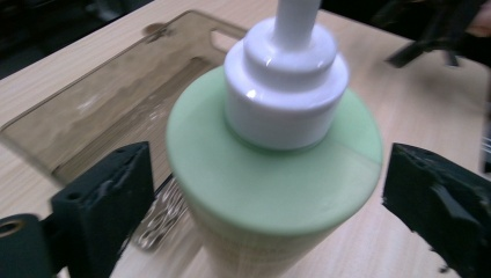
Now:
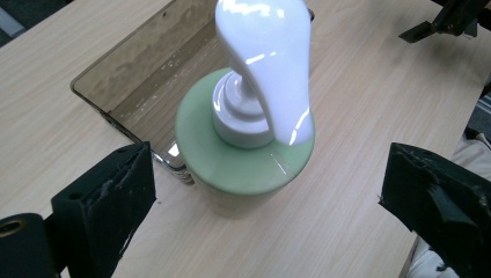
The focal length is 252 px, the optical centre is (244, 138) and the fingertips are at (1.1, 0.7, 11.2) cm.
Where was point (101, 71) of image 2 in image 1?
[46, 116]
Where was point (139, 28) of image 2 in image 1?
[97, 68]
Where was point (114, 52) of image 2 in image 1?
[63, 94]
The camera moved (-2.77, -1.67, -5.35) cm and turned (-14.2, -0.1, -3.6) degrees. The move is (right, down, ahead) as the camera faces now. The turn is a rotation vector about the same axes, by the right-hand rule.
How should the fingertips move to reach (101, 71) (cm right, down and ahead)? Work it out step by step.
Same point in image 1: (46, 116)
Lens distortion: small
Corrected for the turn = (46, 116) rotated by (14.2, 0.1, 3.6) degrees = (38, 37)
Parallax in x = 38 - 101 = -63 px
Pixels from centre = 38 - 244 = -206 px
Depth = (focal length * move right - pixels from centre * move ahead) / parallax = (252 * (-2.77) - (-206) * (-5.35)) / (-63) = (-698.04 - 1102.1) / (-63) = -1800.14 / (-63) = 28.6 cm
Right of the camera ≈ -16.4 cm
Down from the camera ≈ -7.7 cm
From the fingertips = (right, down, depth) - fingertips = (-16.4, -7.7, 28.6) - (1.1, 0.7, 11.2) = (-17.5, -8.4, 17.4) cm
Between the fingers? no
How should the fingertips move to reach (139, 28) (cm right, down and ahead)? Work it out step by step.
Same point in image 1: (97, 68)
Lens distortion: small
Corrected for the turn = (97, 68) rotated by (14.2, 0.1, 3.6) degrees = (88, -16)
Parallax in x = 88 - 139 = -51 px
Pixels from centre = 88 - 244 = -156 px
Depth = (focal length * move right - pixels from centre * move ahead) / parallax = (252 * (-2.77) - (-156) * (-5.35)) / (-51) = (-698.04 - 834.6) / (-51) = -1532.64 / (-51) = 30.1 cm
Right of the camera ≈ -12.6 cm
Down from the camera ≈ -13.3 cm
From the fingertips = (right, down, depth) - fingertips = (-12.6, -13.3, 30.1) - (1.1, 0.7, 11.2) = (-13.7, -14.0, 18.9) cm
Between the fingers? no
